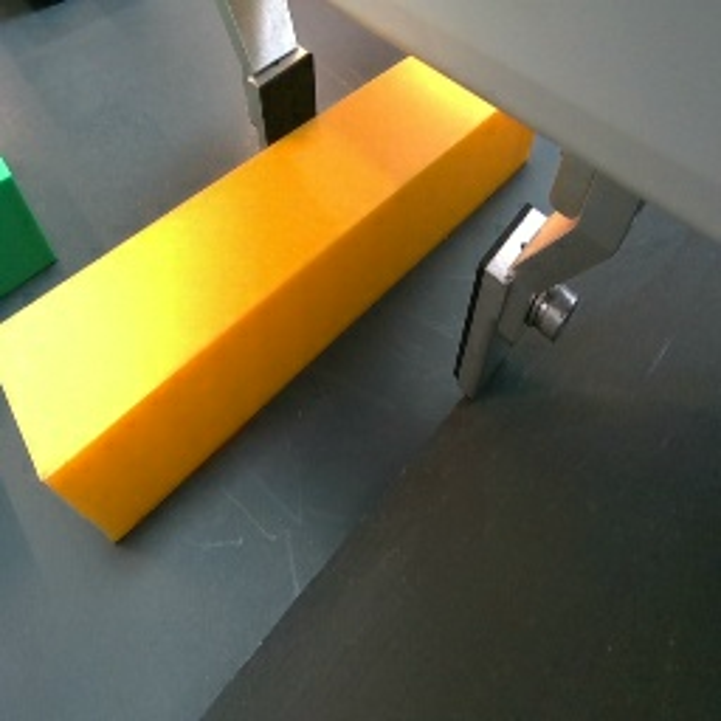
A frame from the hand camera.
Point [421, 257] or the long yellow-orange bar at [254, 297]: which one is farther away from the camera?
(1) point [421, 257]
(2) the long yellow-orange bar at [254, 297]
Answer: (1) point [421, 257]
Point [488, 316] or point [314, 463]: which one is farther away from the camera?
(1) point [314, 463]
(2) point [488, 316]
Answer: (1) point [314, 463]
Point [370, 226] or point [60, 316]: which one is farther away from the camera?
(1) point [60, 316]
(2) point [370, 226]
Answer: (2) point [370, 226]
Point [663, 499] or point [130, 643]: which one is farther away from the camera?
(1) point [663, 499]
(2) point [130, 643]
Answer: (2) point [130, 643]
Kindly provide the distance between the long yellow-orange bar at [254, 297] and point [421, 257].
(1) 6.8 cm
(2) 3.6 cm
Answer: (1) 6.8 cm
